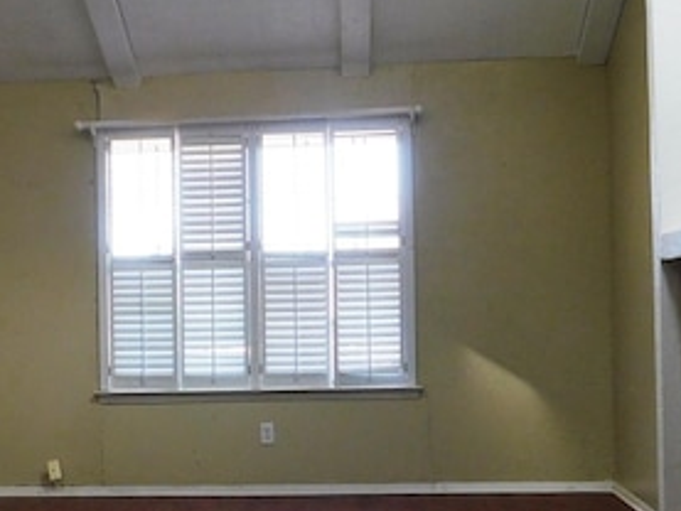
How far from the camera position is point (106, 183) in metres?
5.31

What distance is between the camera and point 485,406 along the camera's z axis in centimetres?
518

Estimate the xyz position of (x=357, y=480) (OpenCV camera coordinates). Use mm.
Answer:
(92, 1318, 5137)

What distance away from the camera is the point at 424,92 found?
209 inches

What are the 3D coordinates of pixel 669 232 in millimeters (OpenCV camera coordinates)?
(1286, -86, 3603)

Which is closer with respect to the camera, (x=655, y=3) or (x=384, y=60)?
(x=655, y=3)

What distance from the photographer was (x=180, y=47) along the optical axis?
5.15 meters

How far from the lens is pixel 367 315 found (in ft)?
17.1

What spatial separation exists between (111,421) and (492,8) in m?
3.22

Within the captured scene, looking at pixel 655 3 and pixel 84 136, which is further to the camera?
pixel 84 136

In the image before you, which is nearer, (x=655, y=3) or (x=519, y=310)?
(x=655, y=3)

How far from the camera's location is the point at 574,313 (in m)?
5.22

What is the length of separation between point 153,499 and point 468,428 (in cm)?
188

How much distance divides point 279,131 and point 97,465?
89.9 inches

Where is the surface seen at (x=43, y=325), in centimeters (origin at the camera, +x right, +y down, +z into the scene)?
(-182, 43, 524)

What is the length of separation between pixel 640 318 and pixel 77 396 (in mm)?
3201

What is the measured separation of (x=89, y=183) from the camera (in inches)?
209

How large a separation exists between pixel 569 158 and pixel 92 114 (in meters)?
2.85

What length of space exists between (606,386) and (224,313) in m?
2.25

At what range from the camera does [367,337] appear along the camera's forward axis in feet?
17.1

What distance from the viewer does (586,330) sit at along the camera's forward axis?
521cm
